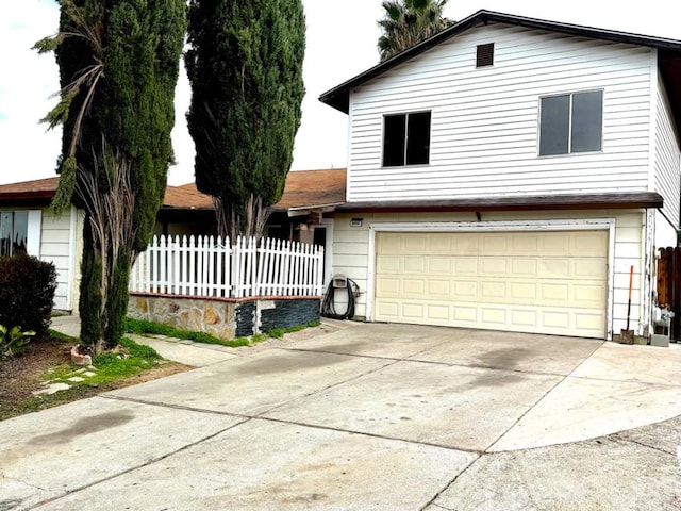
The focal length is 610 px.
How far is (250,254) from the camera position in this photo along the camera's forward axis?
420 inches

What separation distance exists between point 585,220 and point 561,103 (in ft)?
7.71

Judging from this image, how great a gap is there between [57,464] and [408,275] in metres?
9.47

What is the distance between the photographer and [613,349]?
33.7 ft

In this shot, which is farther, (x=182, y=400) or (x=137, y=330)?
(x=137, y=330)

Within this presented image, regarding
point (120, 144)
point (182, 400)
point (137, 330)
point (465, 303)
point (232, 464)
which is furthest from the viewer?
point (465, 303)

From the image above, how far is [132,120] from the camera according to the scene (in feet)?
27.2

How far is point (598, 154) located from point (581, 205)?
1.05 m

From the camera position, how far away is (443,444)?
5121mm

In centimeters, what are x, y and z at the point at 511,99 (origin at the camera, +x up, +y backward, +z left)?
(315, -1238, -345)

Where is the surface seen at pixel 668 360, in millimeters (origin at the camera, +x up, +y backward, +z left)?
(-1592, -9305, -4986)

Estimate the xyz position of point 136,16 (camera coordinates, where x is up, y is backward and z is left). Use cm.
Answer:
(321, -823, 274)

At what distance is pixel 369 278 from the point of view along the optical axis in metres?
13.7

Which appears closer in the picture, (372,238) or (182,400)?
(182,400)

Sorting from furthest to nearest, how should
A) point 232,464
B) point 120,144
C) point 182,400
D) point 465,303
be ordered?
point 465,303 > point 120,144 > point 182,400 > point 232,464

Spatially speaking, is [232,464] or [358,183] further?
[358,183]

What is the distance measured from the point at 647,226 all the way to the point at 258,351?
721 centimetres

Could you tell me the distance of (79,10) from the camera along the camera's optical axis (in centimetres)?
809

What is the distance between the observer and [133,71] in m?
8.29

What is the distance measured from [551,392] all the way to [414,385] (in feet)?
5.17

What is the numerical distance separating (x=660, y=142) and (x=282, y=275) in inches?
305

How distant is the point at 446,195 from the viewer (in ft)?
42.4

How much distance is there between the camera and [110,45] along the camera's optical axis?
814 cm
